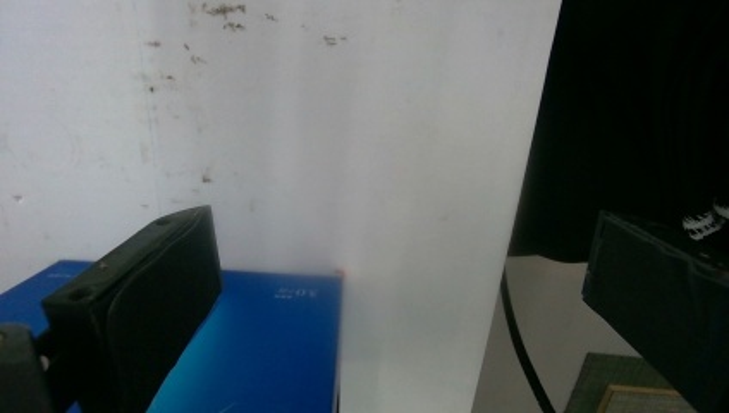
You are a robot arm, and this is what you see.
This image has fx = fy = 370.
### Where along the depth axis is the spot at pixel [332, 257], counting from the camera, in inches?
12.8 inches

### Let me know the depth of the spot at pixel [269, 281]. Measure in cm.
31.5 centimeters

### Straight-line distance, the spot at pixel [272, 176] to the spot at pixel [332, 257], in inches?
3.4 inches

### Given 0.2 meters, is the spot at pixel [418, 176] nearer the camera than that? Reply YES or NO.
NO

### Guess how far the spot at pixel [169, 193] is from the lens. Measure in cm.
30.2 centimeters

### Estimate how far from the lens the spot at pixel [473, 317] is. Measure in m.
0.349 meters

